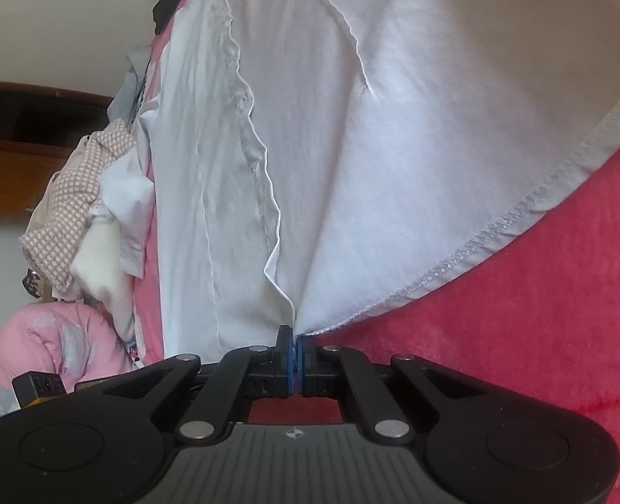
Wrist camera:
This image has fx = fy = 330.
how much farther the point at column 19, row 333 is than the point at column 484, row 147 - 25.9 centimetres
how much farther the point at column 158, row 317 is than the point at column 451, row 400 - 32.6 centimetres
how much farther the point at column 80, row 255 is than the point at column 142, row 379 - 40.1 centimetres
